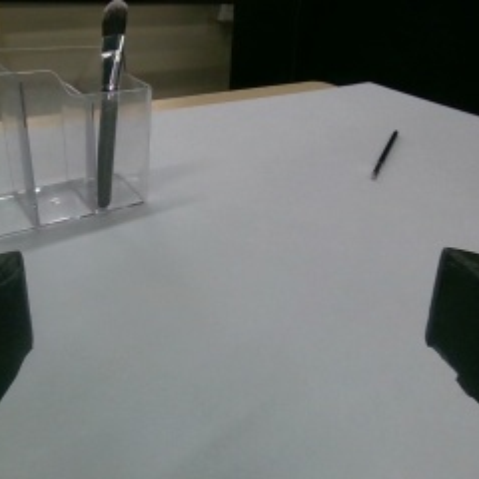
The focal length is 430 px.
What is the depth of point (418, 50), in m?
1.108
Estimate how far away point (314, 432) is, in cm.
17.8
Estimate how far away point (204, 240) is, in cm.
28.8
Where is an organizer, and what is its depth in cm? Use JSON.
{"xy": [16, 98], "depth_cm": 23.3}
